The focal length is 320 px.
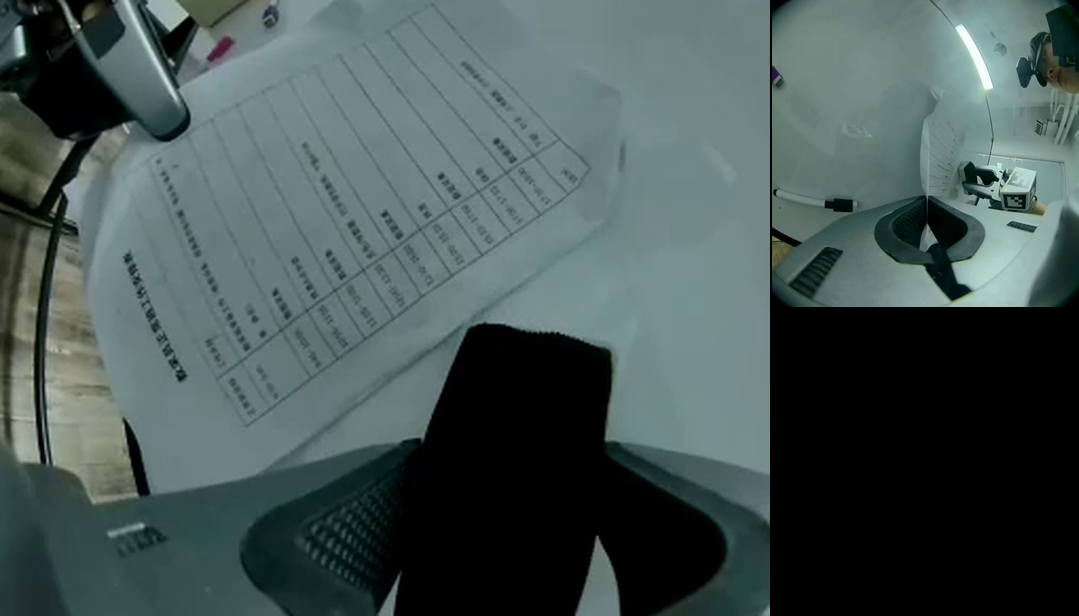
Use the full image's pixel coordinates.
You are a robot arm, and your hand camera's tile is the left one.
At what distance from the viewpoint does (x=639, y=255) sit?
0.096 metres

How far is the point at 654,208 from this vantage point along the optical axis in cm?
9.6

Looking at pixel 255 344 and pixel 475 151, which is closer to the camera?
pixel 475 151

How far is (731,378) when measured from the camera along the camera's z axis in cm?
7.2

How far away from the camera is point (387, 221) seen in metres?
0.152

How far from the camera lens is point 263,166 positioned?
18.3 centimetres

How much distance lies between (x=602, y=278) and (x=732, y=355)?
6.3 cm

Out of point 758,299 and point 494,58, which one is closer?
point 758,299

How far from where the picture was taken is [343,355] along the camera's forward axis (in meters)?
0.150

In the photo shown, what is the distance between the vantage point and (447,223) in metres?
0.140

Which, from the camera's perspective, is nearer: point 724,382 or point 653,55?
point 724,382

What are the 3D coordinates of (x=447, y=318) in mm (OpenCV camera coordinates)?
(25, 5, 132)

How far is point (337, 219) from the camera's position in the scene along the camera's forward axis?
16.3cm

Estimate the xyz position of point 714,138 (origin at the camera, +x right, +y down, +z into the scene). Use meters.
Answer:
(0.149, -0.083, 0.085)

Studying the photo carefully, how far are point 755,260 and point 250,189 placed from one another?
257mm

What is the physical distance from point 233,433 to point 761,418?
0.784 feet

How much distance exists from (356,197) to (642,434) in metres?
0.164
